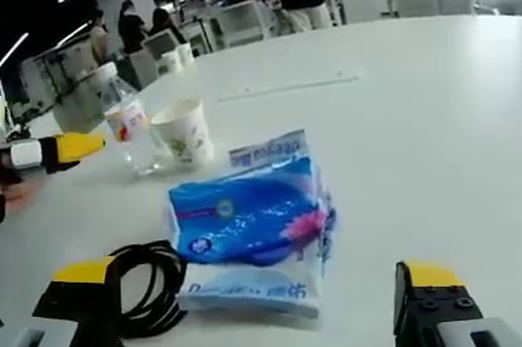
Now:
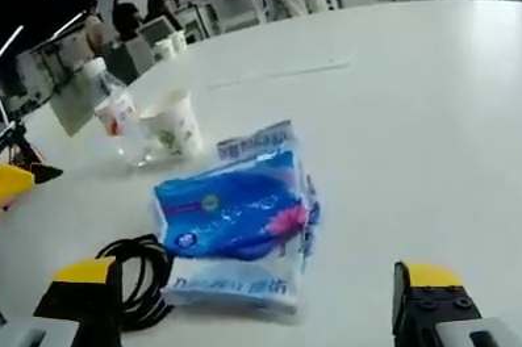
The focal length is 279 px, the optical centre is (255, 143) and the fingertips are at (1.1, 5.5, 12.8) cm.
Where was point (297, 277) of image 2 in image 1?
[317, 281]
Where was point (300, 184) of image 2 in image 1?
[317, 190]
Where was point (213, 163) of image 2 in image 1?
[225, 171]
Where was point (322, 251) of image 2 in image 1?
[340, 256]
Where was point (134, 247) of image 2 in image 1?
[144, 253]
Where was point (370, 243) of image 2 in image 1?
[385, 248]
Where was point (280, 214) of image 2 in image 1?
[296, 220]
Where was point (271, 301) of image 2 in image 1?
[292, 305]
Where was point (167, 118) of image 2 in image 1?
[178, 127]
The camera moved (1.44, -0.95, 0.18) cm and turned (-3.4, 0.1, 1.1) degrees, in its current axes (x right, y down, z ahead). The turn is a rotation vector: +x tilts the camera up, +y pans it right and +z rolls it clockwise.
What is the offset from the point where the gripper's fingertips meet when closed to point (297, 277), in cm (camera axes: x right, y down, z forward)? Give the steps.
In image 1: (317, 281)
Lens distortion: too large to triangulate
Depth ≈ 18.0 cm
Right of the camera ≈ 3.0 cm
Down from the camera ≈ 9.6 cm
Offset = (right, down, depth) − fingertips = (3.0, 9.6, 18.0) − (1.1, 5.5, 12.8) = (1.9, 4.1, 5.2) cm
Between the fingers? no
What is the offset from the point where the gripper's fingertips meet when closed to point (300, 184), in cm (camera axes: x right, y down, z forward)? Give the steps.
In image 1: (317, 190)
Lens distortion: small
With the camera's turn undone = (317, 190) rotated by (3.4, -0.1, -1.1) degrees = (317, 172)
Disparity in x = 317 − 300 = 17 px
Pixels from centre = 317 − 255 = 62 px
Depth = (focal length × move right − pixels from centre × move ahead) ÷ disparity = (279 × 1.44 − 62 × 0.18) ÷ 17 = (401.76 − 11.16) ÷ 17 = 390.6 ÷ 17 = 23.0 cm
Right of the camera ≈ 3.8 cm
Down from the camera ≈ 3.5 cm
Offset = (right, down, depth) − fingertips = (3.8, 3.5, 23.0) − (1.1, 5.5, 12.8) = (2.7, -2.0, 10.2) cm
Between the fingers? no
